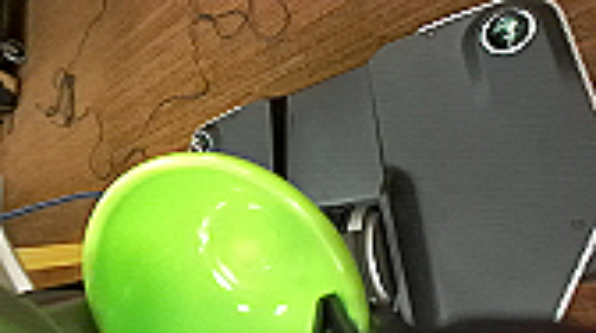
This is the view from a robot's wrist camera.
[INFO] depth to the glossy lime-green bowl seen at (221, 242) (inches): 6.3
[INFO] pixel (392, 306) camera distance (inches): 14.5
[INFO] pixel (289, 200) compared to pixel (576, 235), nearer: pixel (289, 200)
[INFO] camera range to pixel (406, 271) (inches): 14.9
